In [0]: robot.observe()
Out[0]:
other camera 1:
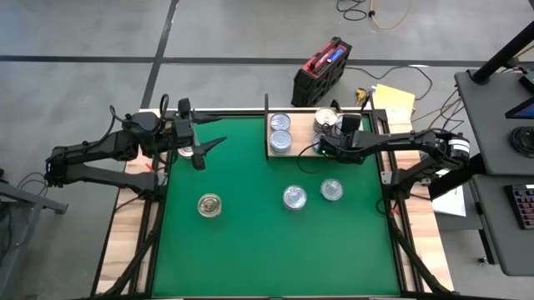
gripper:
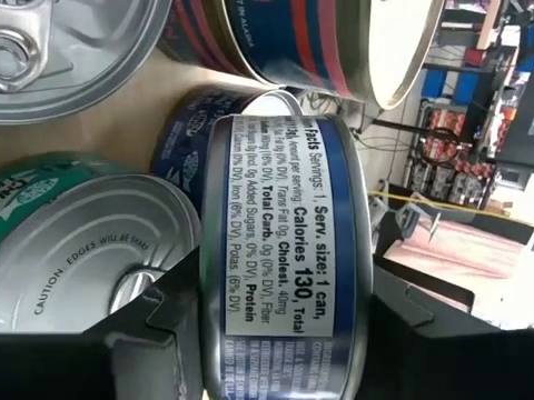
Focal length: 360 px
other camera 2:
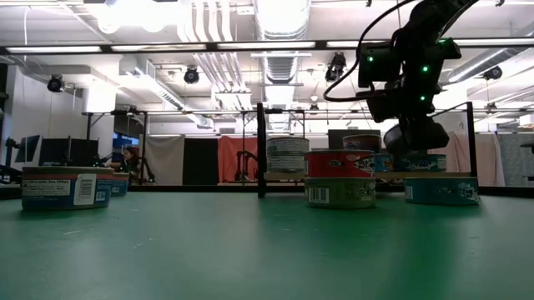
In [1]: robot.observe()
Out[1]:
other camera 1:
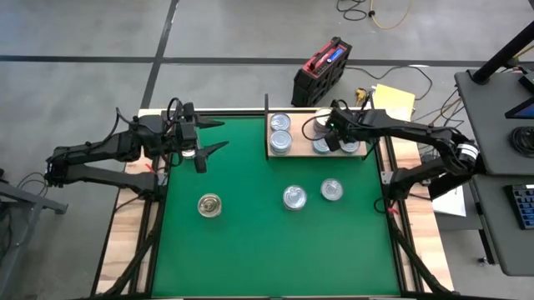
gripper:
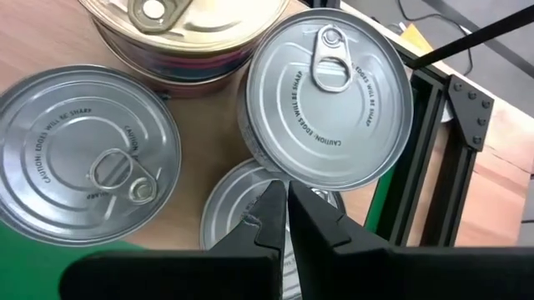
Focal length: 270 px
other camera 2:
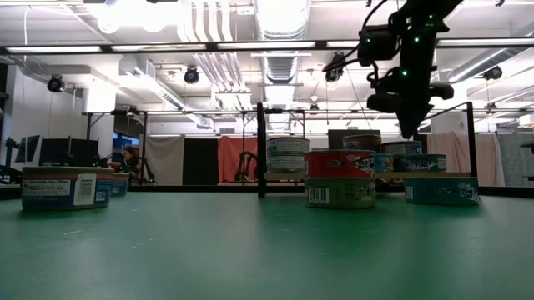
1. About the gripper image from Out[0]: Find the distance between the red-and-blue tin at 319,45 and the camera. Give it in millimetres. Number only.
92
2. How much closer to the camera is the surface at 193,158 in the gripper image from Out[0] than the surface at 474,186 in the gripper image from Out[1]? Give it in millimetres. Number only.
148
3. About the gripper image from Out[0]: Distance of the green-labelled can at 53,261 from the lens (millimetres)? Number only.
89
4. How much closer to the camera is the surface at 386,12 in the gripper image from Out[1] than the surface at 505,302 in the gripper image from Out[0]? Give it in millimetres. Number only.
3267
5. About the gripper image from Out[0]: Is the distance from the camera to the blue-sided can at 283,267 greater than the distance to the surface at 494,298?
No.
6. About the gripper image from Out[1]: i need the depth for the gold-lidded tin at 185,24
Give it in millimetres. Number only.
93
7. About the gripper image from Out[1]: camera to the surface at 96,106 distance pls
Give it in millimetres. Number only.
131
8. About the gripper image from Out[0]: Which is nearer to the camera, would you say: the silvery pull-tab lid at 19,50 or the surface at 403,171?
silvery pull-tab lid at 19,50
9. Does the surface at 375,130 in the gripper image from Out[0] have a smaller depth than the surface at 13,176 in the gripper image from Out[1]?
No.
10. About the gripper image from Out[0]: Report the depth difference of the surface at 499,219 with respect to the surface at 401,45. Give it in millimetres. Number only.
4306
